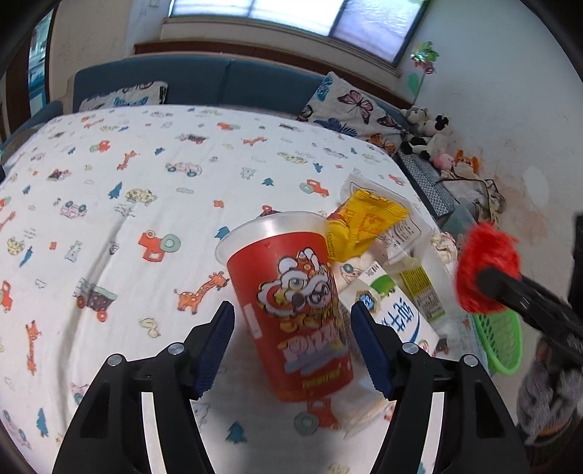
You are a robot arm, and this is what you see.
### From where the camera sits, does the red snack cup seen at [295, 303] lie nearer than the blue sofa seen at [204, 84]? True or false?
true

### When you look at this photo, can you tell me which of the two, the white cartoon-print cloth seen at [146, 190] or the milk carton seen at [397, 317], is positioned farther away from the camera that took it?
the white cartoon-print cloth

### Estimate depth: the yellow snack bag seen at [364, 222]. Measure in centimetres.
19.7 centimetres

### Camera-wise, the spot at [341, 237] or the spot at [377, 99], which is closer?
the spot at [341, 237]

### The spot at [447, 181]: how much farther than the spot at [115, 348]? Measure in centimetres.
79.0 centimetres

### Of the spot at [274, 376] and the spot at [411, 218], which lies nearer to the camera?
the spot at [274, 376]

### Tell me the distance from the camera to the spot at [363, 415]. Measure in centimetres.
14.4 centimetres

